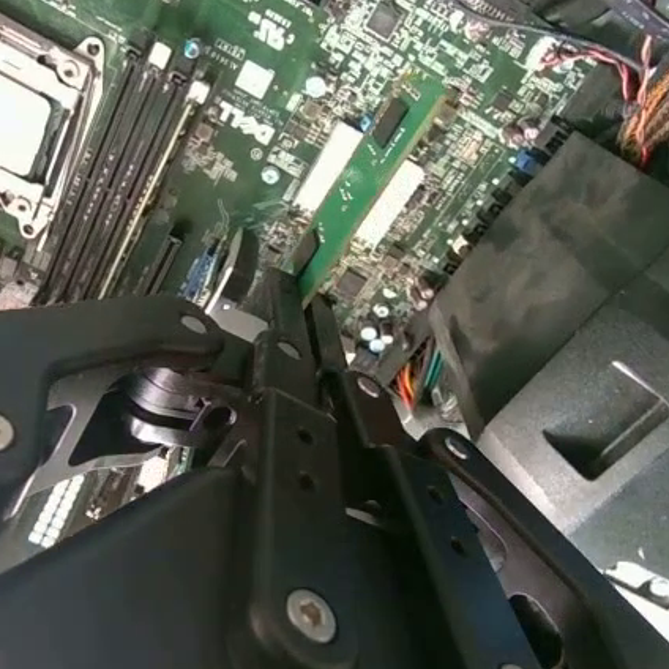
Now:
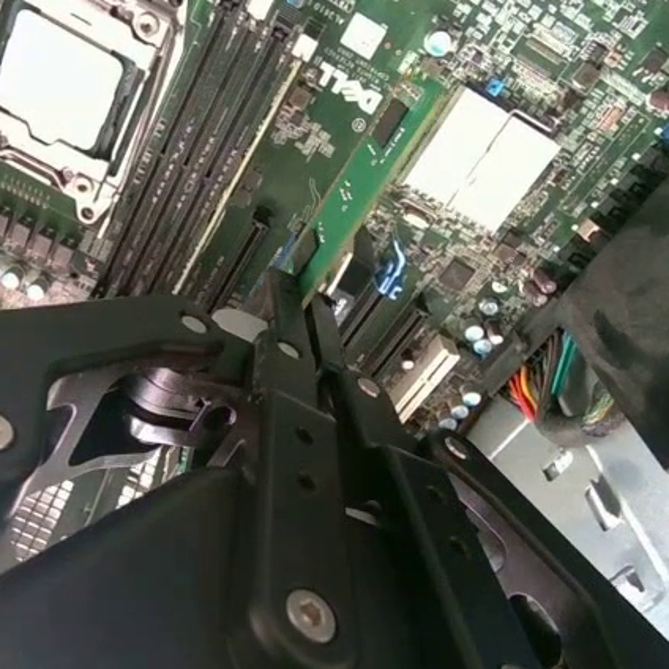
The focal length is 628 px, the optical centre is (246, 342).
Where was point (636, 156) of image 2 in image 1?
[496, 181]
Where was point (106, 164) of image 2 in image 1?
[41, 188]
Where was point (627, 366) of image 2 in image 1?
[462, 361]
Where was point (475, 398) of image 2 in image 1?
hidden
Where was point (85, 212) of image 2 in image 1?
[27, 228]
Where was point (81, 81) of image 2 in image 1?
[15, 117]
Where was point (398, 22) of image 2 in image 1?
[282, 68]
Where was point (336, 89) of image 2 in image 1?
[235, 124]
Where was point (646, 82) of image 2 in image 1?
[497, 119]
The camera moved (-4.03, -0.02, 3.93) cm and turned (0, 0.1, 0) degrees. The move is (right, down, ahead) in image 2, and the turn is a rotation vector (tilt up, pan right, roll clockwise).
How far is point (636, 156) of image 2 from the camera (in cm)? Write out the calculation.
In image 1: (496, 181)
Lens distortion: small
With the camera's turn undone = (496, 181) rotated by (0, -0.1, 0) degrees = (495, 181)
Shift in x = 495 − 636 = -141 px
Pixels from centre = 495 − 246 = 249 px
Depth = (focal length × move right − pixels from centre × move ahead) ÷ shift = (628 × (-4.03) − 249 × 3.93) ÷ (-141) = (-2530.84 − 978.57) ÷ (-141) = -3509.41 ÷ (-141) = 24.9 cm
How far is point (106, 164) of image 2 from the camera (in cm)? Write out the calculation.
In image 1: (41, 188)
Lens distortion: small
With the camera's turn undone = (41, 188) rotated by (0, -0.1, 0) degrees = (40, 188)
Shift in x = 40 − 106 = -66 px
Pixels from centre = 40 − 246 = -206 px
Depth = (focal length × move right − pixels from centre × move ahead) ÷ shift = (628 × (-4.03) − (-206) × 3.93) ÷ (-66) = (-2530.84 − (-809.58)) ÷ (-66) = -1721.26 ÷ (-66) = 26.1 cm
